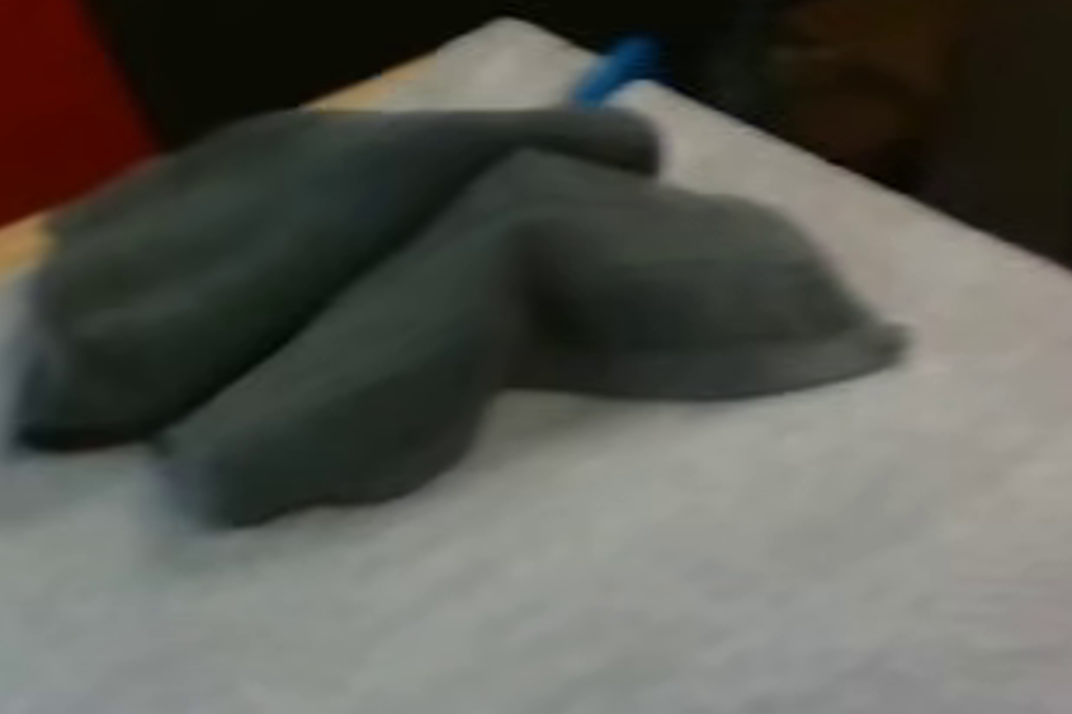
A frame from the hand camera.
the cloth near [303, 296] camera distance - 66.3 centimeters
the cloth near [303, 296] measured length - 23.7 centimeters
